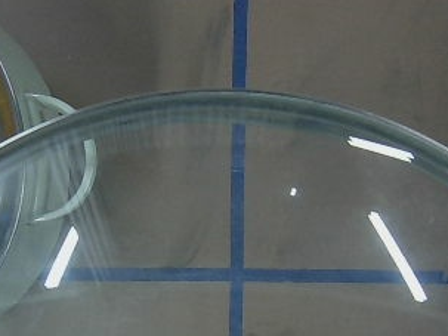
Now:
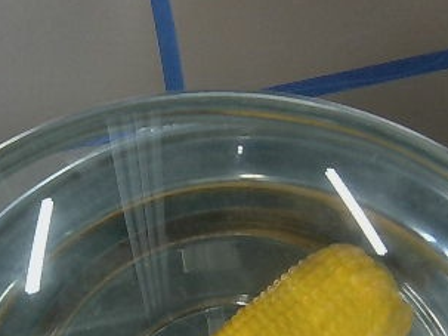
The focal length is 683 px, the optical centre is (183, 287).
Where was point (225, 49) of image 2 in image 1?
out of view
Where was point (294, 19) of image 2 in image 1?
out of view
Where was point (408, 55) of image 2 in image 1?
out of view
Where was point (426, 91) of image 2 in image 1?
out of view
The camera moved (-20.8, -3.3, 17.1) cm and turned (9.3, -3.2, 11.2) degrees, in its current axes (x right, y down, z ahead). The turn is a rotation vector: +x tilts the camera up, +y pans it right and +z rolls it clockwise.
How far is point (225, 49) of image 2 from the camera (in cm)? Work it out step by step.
Match in image 1: out of view, so can't triangulate
Depth: about 36.0 cm
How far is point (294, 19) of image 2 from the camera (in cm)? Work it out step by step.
Match in image 1: out of view, so can't triangulate
Depth: about 35.8 cm
